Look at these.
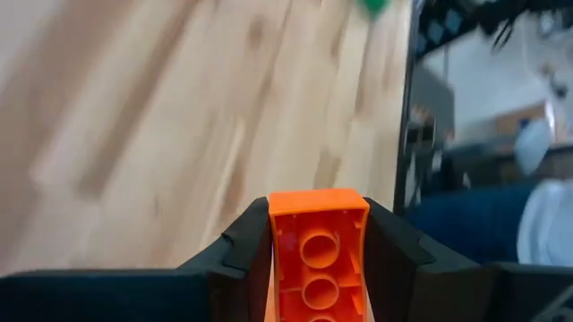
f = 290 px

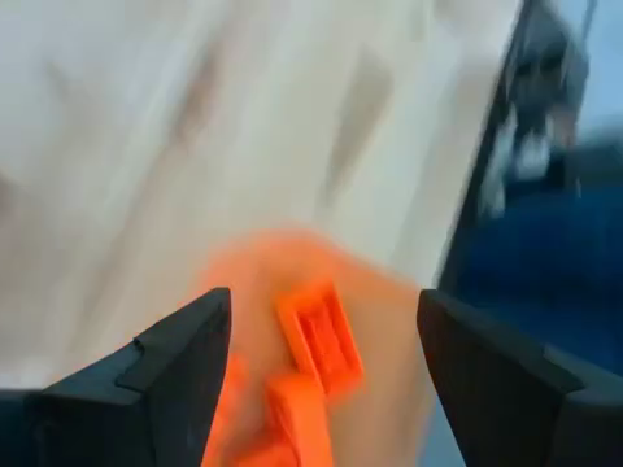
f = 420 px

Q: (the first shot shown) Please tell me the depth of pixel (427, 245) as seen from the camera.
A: Approximately 3 inches.
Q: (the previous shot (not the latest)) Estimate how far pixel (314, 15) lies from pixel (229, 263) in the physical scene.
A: approx 15 inches
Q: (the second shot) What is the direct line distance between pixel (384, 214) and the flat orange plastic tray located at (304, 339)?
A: roughly 4 inches
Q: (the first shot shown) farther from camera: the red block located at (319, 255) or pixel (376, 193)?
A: pixel (376, 193)
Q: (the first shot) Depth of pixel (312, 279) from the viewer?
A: I'd say 4 inches.
